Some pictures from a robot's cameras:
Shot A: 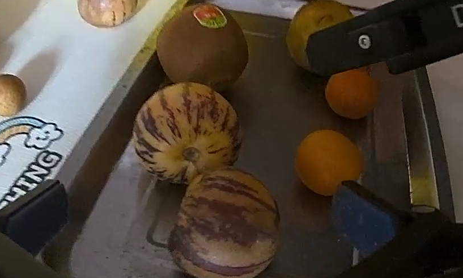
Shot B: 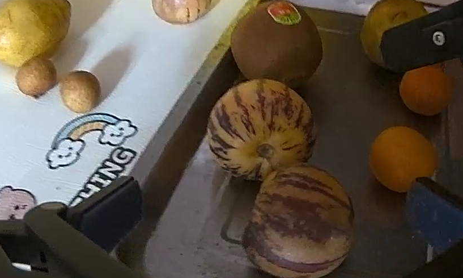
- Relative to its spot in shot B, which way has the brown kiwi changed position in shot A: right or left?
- left
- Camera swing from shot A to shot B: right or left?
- left
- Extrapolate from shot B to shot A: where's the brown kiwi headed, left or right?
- left
